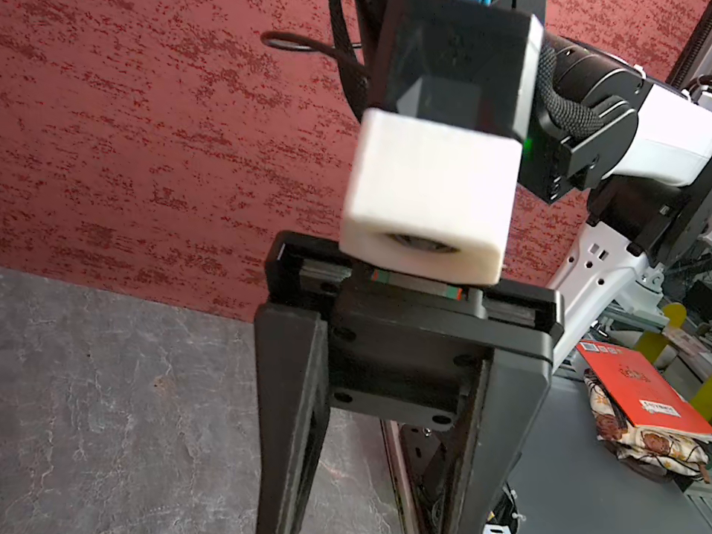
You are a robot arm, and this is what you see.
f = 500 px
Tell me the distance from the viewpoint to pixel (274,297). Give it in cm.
17.3 cm from the camera.
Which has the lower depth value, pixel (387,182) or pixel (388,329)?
I'd say pixel (387,182).
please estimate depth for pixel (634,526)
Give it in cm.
The depth is 61.8 cm.
